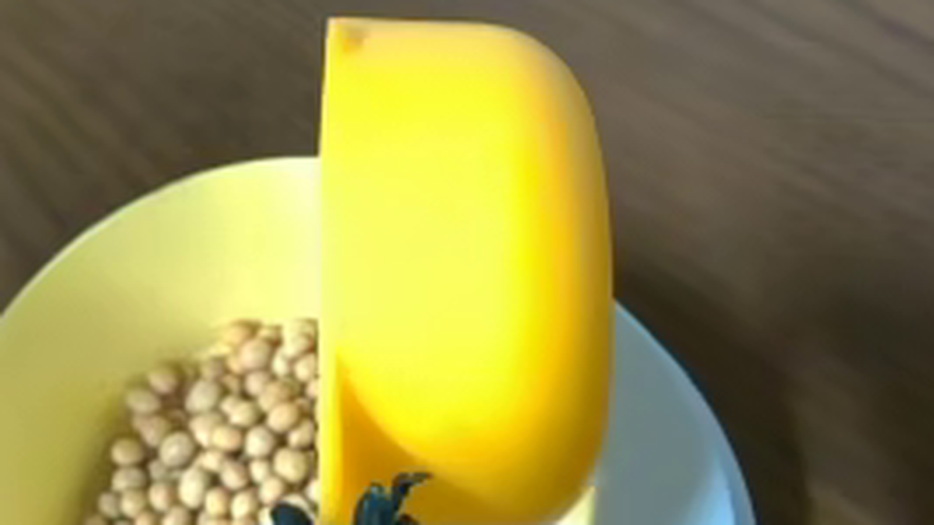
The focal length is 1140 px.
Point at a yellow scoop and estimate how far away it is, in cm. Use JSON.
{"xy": [467, 204], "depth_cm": 11.0}
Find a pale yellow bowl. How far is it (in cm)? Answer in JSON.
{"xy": [201, 257], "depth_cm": 23.8}
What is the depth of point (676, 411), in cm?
22.3
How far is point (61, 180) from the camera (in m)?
0.355
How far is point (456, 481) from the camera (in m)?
0.112
